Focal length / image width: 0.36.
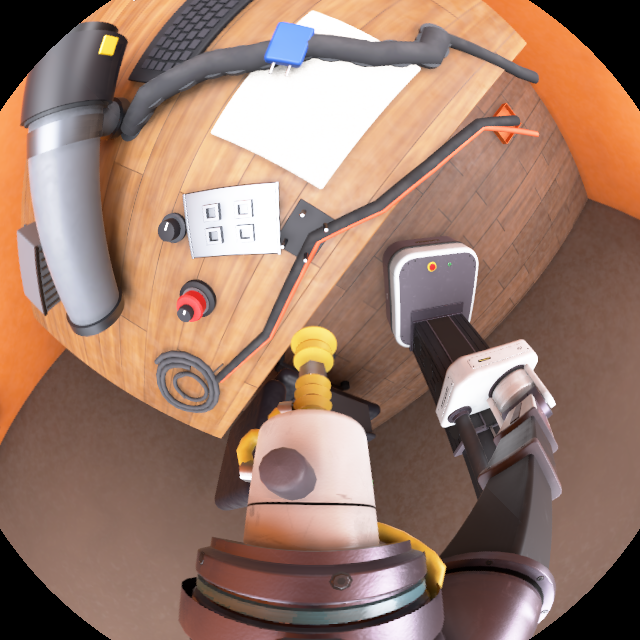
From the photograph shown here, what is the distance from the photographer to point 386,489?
161.1cm

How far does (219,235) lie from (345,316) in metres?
1.07

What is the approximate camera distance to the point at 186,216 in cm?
39.8

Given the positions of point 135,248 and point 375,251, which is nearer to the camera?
point 135,248

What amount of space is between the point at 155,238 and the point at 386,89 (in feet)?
1.94

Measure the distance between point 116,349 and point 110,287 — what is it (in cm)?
39.4

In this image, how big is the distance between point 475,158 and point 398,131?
3.362 feet

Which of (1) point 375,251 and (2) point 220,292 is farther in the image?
(1) point 375,251

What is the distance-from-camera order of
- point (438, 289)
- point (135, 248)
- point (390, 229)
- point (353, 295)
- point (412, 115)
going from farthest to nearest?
point (353, 295) > point (390, 229) > point (438, 289) > point (135, 248) > point (412, 115)

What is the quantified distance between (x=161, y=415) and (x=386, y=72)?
7.377 ft

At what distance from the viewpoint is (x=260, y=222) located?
0.42 m

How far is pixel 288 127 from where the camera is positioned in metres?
0.31

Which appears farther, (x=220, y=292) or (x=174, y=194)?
(x=220, y=292)

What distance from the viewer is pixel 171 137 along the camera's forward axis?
0.990 feet

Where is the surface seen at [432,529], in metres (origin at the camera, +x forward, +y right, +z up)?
(1.026, 0.813, -1.514)

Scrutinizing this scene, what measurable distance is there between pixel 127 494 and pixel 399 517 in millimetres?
2059

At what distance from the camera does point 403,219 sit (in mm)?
1079

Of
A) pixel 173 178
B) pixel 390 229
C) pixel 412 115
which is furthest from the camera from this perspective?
pixel 390 229

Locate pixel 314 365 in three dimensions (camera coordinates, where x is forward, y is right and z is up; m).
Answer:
(0.103, -0.002, -0.021)

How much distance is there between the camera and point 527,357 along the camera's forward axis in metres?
0.49

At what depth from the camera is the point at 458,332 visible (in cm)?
97.9

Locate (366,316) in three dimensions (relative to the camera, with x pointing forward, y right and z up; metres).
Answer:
(1.416, 0.290, 0.022)

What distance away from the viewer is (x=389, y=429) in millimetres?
2016
